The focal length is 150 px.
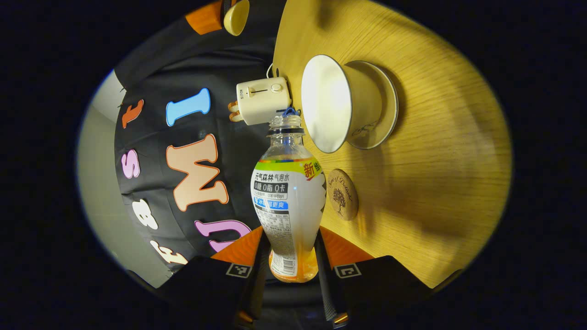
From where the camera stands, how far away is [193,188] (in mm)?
625

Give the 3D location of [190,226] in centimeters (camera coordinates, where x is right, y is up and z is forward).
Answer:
(-58.5, -38.4, 61.9)

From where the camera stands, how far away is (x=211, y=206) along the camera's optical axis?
0.644 meters

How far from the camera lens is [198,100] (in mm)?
603

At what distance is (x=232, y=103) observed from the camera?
1.461 ft

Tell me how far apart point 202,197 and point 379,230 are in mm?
752

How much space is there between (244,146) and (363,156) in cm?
62.5

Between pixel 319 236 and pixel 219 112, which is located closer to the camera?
pixel 319 236

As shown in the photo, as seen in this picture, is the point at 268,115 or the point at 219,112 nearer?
the point at 268,115

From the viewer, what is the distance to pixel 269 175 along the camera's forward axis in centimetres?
8.7

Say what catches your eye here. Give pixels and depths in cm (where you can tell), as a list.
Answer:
- teacup (342,104)
- coaster (343,194): 20.4 cm
- water bottle (288,201)

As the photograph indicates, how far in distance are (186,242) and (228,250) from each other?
3.043 feet

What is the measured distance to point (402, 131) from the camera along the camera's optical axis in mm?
87

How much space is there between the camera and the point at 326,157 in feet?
0.834

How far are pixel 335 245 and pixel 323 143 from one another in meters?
0.087

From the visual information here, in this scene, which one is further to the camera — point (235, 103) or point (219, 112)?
point (219, 112)

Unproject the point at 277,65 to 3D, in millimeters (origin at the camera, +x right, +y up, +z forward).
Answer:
(-63, 484, 474)

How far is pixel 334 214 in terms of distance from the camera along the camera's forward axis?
27.9 centimetres
